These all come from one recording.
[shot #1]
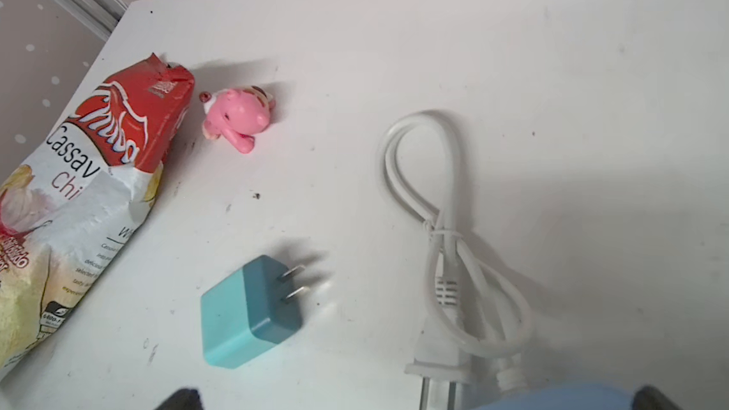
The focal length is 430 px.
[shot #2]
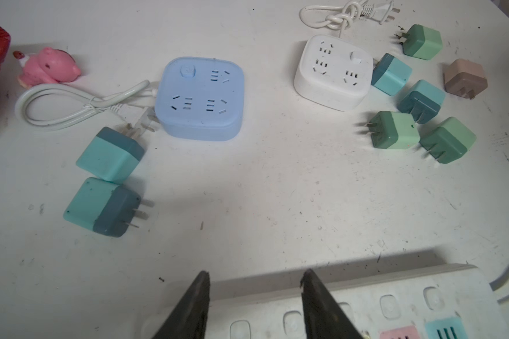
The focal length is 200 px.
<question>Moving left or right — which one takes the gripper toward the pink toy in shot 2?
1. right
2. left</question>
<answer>2. left</answer>
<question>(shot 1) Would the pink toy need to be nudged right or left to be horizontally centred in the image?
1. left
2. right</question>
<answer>2. right</answer>
